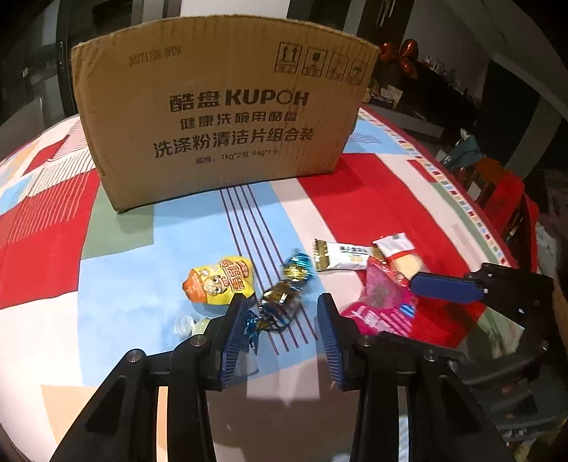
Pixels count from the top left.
the surface at [250, 134] or the surface at [223, 318] farther away:
The surface at [250, 134].
the surface at [438, 92] distance to camera:
213.7 cm.
the surface at [419, 132] to the surface at [223, 318] straight line:
339.5 cm.
more distant of the surface at [155, 150] / the surface at [419, 132]:
The surface at [419, 132].
distance between the surface at [154, 249] and the surface at [250, 134]:
11.5 cm.
range to the surface at [229, 55]:
10.4 cm.
sensor-to-surface at [154, 249] distance:
14.6 cm.
